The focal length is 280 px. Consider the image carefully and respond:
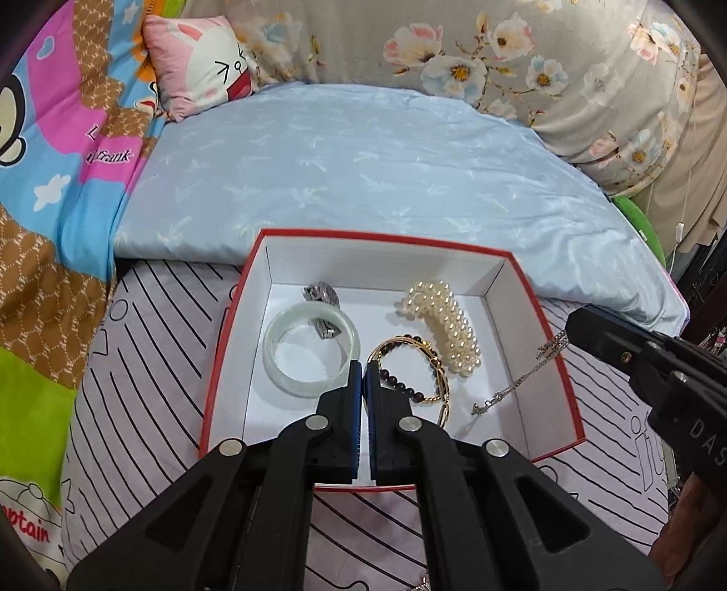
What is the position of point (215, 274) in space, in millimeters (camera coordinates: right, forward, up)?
(-148, 252, 21)

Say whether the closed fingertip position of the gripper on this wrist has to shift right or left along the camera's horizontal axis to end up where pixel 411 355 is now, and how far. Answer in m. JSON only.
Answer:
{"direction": "right", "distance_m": 0.040}

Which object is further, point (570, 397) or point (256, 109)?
point (256, 109)

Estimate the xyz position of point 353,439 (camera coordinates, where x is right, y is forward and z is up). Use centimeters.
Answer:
(-0.3, 7.5, -4.3)

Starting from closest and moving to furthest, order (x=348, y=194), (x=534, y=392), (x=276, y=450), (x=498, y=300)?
(x=276, y=450) → (x=534, y=392) → (x=498, y=300) → (x=348, y=194)

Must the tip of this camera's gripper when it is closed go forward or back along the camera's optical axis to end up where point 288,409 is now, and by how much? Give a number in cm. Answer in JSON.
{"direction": "forward", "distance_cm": 5.5}

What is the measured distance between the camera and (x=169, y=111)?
0.452 metres

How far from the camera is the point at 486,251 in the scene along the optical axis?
0.240 m

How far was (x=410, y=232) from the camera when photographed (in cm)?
28.4

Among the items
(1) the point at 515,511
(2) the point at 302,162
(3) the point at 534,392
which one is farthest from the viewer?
(2) the point at 302,162

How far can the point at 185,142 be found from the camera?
1.253 ft

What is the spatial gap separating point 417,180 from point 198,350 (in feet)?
1.115

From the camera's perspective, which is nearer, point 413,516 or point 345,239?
point 413,516

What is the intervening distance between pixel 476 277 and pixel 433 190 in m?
0.156

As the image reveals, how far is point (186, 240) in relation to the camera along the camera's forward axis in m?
0.232

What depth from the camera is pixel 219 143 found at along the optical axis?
1.240ft

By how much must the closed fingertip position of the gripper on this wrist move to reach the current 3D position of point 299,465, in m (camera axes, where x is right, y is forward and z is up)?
(-0.016, -0.071, -0.008)

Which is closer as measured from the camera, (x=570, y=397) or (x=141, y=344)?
(x=570, y=397)

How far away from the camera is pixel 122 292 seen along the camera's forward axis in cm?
21.7

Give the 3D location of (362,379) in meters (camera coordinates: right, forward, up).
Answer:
(-0.001, 0.114, -0.035)

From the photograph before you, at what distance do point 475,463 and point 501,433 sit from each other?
0.527 feet

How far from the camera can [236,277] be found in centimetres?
25.4

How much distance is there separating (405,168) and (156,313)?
37.5 centimetres

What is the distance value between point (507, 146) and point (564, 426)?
76.3cm

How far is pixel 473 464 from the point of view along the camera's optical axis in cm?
6.5

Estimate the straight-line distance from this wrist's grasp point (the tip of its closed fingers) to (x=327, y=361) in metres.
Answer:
0.091

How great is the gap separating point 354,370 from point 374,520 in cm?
11.9
